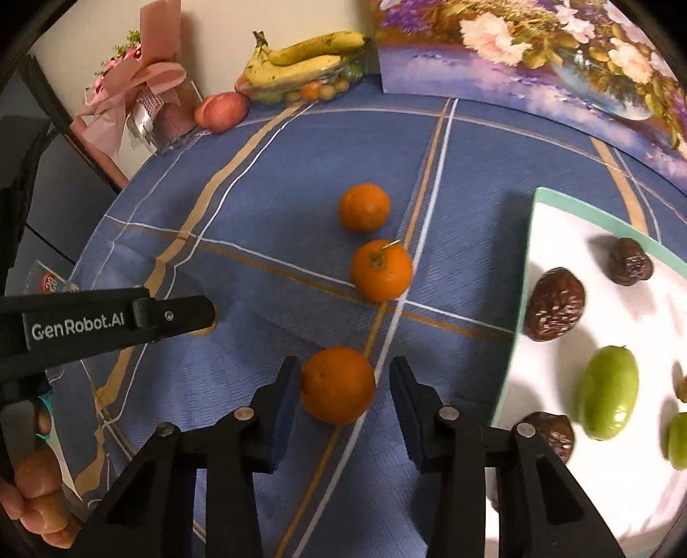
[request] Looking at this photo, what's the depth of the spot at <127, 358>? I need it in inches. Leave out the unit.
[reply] 7.5
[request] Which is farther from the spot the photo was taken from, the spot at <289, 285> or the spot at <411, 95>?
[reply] spot at <411, 95>
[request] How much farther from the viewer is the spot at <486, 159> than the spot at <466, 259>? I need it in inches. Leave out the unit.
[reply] 1.4
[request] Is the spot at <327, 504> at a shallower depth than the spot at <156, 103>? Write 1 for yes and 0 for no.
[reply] 1
